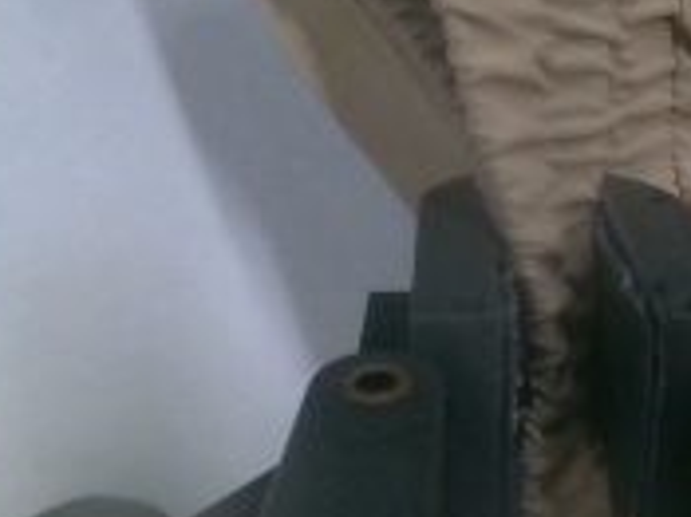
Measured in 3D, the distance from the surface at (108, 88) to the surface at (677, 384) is 13.2 cm.
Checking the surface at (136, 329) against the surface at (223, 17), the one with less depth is the surface at (136, 329).
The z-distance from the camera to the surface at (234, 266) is 15.2 cm.
